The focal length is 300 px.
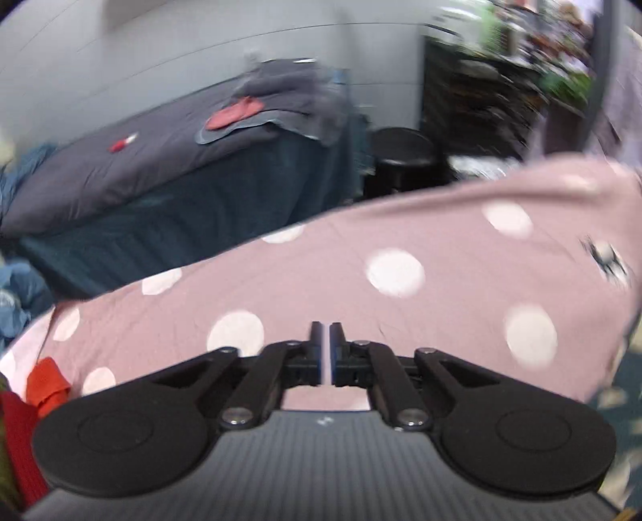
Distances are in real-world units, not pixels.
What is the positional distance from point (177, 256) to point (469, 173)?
101.9 centimetres

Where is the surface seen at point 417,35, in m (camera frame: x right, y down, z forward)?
(0.410, -0.969, 0.958)

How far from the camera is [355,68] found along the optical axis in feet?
3.590

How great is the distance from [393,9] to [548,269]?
47.03 inches

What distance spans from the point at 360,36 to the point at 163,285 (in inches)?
47.69

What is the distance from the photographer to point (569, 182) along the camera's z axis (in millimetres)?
361

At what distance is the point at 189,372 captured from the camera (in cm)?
7.7

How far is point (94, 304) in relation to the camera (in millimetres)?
373

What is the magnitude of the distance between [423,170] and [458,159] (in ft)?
0.487

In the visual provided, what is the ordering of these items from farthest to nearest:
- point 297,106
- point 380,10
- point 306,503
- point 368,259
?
1. point 380,10
2. point 297,106
3. point 368,259
4. point 306,503

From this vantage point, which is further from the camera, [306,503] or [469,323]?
[469,323]

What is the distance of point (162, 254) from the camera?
2.819 feet

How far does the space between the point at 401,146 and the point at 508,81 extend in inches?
19.00

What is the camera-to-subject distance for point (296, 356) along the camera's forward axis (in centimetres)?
10.1

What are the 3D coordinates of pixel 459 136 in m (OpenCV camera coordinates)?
(0.483, -0.437, 0.902)

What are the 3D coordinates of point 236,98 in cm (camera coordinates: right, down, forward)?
(-23.2, -44.3, 70.6)

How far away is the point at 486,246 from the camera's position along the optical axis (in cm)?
36.2

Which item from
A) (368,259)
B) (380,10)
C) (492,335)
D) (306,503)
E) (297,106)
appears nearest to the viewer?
(306,503)

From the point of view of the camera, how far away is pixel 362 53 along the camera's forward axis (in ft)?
3.422

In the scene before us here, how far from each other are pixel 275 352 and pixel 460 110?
3.367 ft

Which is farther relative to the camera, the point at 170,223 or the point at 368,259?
the point at 170,223

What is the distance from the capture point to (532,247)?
342mm
